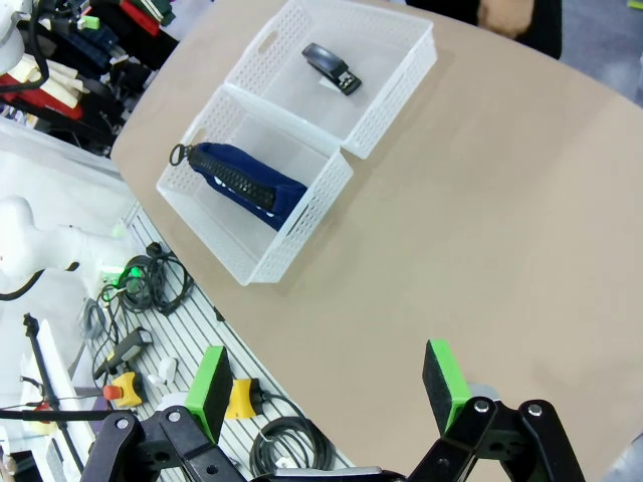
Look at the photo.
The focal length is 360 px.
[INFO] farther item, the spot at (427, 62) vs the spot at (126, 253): the spot at (126, 253)
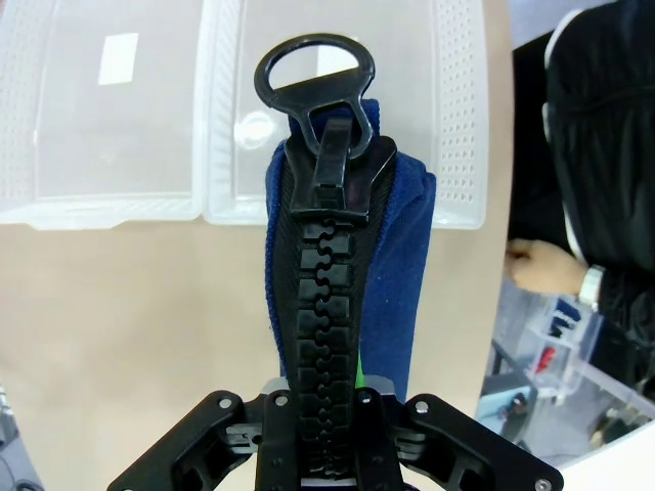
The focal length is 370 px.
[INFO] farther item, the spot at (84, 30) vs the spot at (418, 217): the spot at (84, 30)
